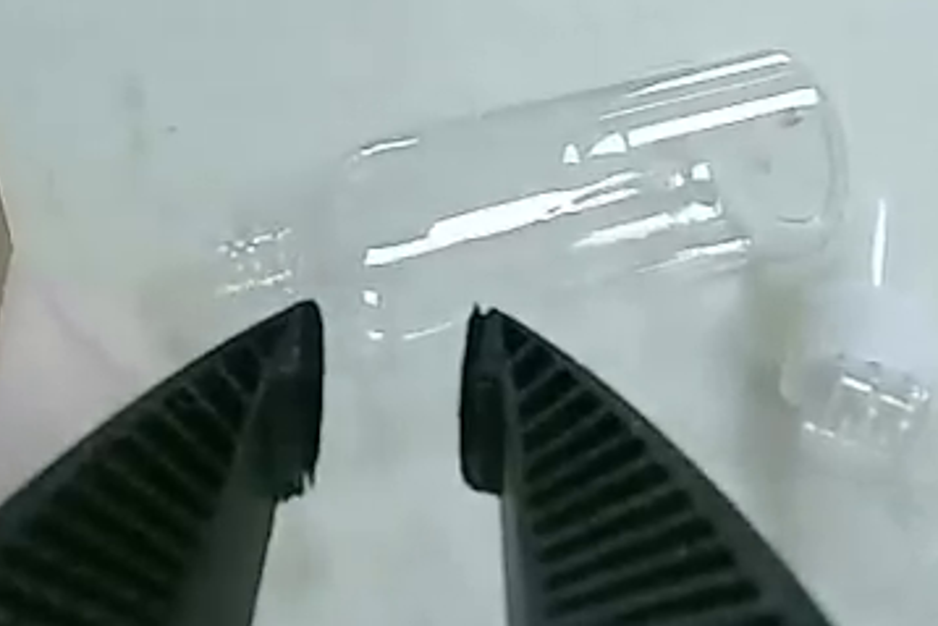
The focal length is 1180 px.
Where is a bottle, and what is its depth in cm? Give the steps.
Pixel: (682, 166)
Opposite edges: (218, 278), (839, 138)
Apparent span = √((839 - 218)² + (278 - 138)²) = 637 px
Physical span ≈ 13.5 cm
Depth = focal length · physical span / apparent span = 1180 · 13.5 / 637 = 25.0 cm
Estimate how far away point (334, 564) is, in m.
0.197
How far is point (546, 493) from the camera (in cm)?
10.7
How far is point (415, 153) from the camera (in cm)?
24.7
